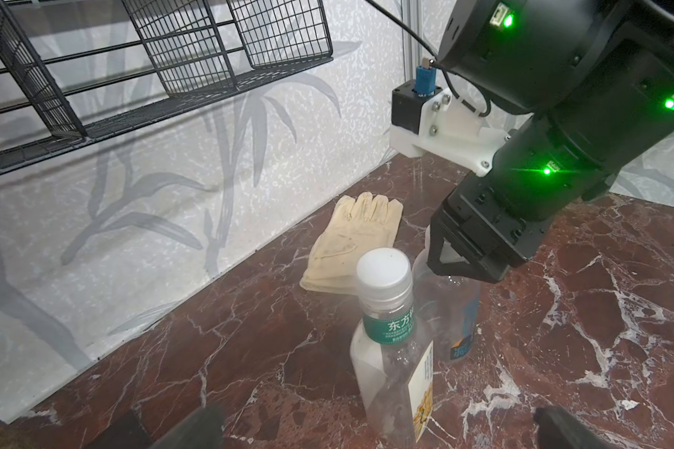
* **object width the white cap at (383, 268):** 3.7 centimeters
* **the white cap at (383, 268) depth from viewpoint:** 22.3 centimeters
